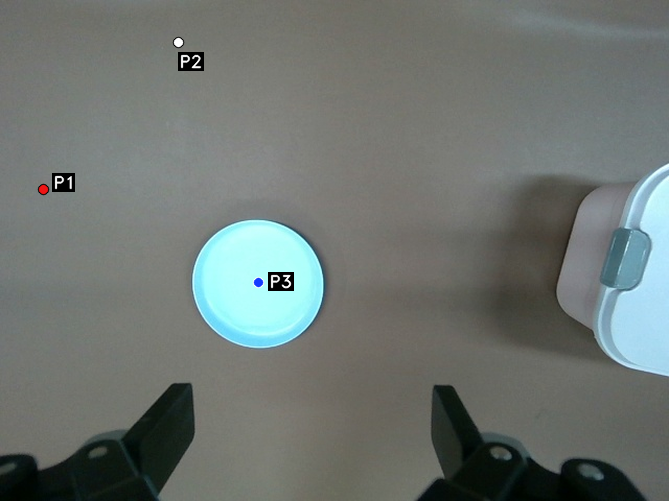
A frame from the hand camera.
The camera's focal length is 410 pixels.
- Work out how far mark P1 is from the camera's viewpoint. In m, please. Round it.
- 0.57 m.
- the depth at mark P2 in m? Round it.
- 0.55 m.
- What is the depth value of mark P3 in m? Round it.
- 0.59 m.
